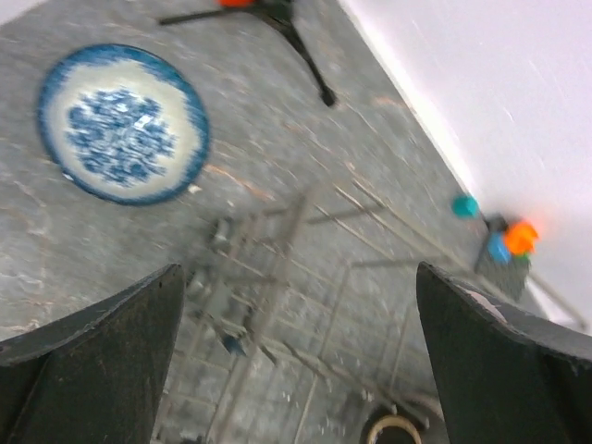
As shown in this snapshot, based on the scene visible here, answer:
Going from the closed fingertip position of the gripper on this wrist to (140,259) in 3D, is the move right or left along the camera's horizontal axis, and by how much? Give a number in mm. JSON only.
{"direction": "left", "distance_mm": 132}

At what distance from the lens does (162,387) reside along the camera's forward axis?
0.127 meters

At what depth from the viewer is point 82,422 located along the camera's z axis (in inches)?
3.19

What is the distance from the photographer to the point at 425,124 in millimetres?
590

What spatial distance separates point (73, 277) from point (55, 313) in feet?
0.092

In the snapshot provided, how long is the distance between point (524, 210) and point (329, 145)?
1.226ft

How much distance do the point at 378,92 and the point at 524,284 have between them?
1.446 feet

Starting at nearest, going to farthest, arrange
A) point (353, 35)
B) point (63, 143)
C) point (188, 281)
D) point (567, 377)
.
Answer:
point (567, 377)
point (63, 143)
point (188, 281)
point (353, 35)

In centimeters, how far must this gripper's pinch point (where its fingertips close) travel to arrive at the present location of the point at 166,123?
23.6

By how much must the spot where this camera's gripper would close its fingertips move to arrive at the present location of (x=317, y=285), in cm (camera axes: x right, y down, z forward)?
(2.3, 5.1, 29.3)

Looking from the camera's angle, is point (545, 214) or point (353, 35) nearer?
point (353, 35)

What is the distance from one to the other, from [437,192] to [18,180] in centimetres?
50.5

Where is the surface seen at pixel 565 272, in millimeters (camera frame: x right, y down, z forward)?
(471, 88, 682)

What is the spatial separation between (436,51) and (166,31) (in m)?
0.342

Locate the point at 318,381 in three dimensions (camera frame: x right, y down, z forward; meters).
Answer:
(0.025, 0.172, 0.430)

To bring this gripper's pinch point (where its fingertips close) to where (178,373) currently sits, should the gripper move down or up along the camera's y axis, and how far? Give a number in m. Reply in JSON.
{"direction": "down", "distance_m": 0.111}

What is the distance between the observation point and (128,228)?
33.4cm

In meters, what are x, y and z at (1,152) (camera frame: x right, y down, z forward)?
(-0.212, -0.050, 0.290)

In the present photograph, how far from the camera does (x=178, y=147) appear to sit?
1.103 feet

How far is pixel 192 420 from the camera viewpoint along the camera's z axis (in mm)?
348

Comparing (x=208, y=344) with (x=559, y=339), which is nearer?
(x=559, y=339)

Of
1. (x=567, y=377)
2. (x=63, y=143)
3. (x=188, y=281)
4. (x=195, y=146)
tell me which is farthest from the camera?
(x=188, y=281)

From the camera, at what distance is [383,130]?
0.532 metres

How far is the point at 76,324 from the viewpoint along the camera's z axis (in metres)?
0.092

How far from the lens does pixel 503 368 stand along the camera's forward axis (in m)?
0.083

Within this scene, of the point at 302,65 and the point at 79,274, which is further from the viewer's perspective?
the point at 302,65

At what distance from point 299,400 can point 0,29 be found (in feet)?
1.351
